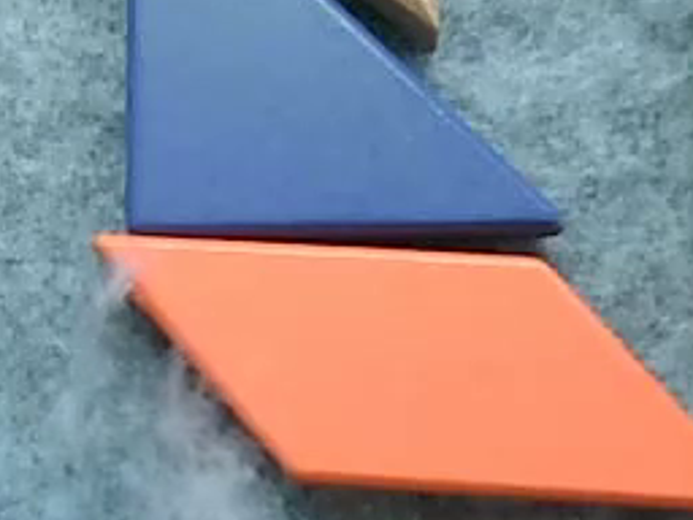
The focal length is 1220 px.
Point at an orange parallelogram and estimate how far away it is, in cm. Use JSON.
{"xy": [383, 366], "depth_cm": 12.6}
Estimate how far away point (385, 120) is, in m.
0.129
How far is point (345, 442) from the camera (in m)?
0.125
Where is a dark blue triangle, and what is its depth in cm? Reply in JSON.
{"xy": [274, 117], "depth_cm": 13.0}
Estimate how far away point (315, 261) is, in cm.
12.8
